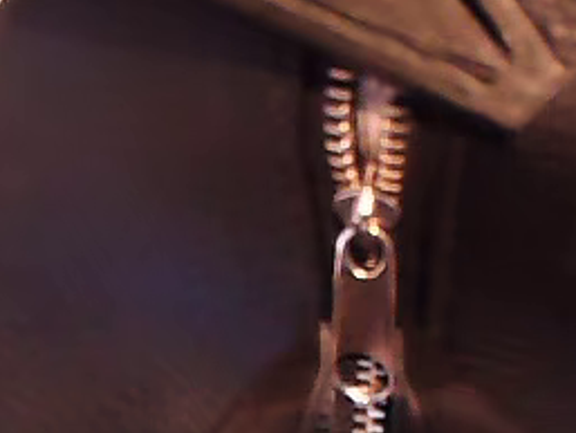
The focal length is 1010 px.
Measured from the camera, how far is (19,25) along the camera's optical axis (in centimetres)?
12.2

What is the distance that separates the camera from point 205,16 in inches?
4.45

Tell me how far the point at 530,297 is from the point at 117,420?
0.050 metres

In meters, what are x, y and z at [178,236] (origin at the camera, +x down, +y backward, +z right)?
(0.002, -0.118, -0.013)

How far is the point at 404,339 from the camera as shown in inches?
4.53

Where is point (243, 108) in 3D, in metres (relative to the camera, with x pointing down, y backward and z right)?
(-0.012, -0.114, -0.005)

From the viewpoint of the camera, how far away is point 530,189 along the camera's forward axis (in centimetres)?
10.7

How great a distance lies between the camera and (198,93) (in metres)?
0.115

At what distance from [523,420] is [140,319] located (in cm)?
4.6

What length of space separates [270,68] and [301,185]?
13mm

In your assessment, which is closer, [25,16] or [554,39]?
[554,39]

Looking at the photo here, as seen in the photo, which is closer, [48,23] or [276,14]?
[276,14]

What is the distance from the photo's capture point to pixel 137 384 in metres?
0.122

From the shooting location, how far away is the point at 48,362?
124 mm

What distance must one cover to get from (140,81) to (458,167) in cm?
3.8

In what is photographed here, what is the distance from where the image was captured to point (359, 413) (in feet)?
0.371

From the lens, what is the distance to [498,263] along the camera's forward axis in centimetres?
11.1

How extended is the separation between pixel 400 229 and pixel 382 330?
0.039ft

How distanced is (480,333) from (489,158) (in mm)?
21

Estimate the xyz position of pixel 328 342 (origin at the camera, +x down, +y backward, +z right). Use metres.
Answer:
(0.014, -0.116, 0.005)
